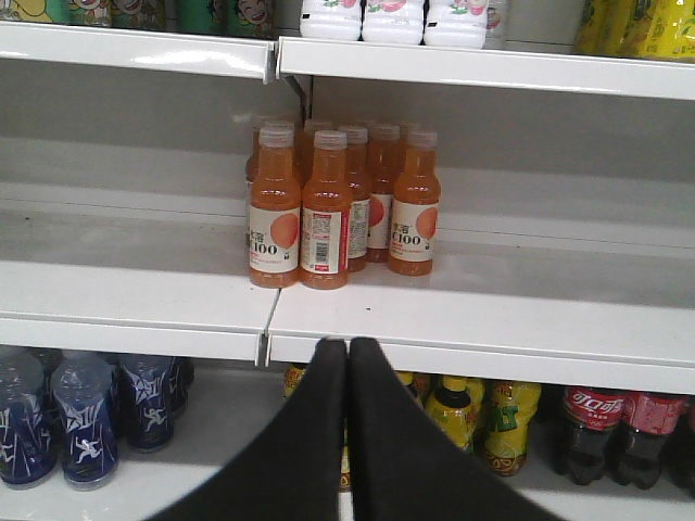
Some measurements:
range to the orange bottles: 64.4 cm
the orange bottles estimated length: 19.6 cm
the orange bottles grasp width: 5.7 cm
